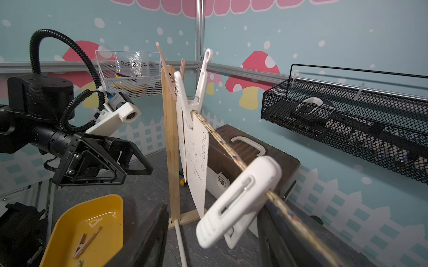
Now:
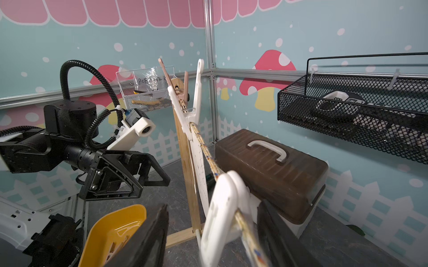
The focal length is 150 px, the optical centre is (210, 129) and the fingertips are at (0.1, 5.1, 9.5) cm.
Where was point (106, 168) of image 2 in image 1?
[86, 152]
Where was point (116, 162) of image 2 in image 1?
[97, 147]
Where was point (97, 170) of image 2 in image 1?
[75, 153]
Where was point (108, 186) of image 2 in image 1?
[86, 172]
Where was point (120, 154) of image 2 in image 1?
[99, 139]
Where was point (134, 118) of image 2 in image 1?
[118, 103]
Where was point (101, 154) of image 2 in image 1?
[80, 137]
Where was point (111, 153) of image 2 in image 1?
[90, 137]
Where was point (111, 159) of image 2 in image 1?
[92, 143]
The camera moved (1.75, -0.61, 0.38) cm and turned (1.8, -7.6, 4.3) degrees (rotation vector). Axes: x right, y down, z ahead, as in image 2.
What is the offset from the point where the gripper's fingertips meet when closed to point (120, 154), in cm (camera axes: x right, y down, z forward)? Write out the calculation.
Same point in image 1: (99, 139)
Lens distortion: small
With the camera's turn undone = (99, 139) rotated by (-1.8, 7.6, -4.3) degrees = (128, 150)
Disparity in x = 128 − 120 = 8 px, too small to triangulate
Depth by eye ≈ 28.3 cm
Right of the camera ≈ -17.1 cm
Down from the camera ≈ 4.5 cm
From the fingertips = (right, down, depth) − fingertips = (-17.1, 4.5, 28.3) − (0.1, 5.1, 9.5) = (-17.2, -0.6, 18.8) cm
Between the fingers? no
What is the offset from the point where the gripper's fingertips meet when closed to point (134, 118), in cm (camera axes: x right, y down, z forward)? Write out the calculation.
Same point in image 1: (118, 103)
Lens distortion: small
With the camera's turn undone = (118, 103) rotated by (-1.8, 7.6, -4.3) degrees = (142, 115)
Disparity in x = 142 − 134 = 8 px, too small to triangulate
Depth by eye ≈ 29.2 cm
Right of the camera ≈ -14.9 cm
Down from the camera ≈ -1.9 cm
From the fingertips = (right, down, depth) − fingertips = (-14.9, -1.9, 29.2) − (0.1, 5.1, 9.5) = (-15.0, -7.0, 19.7) cm
Between the fingers? no
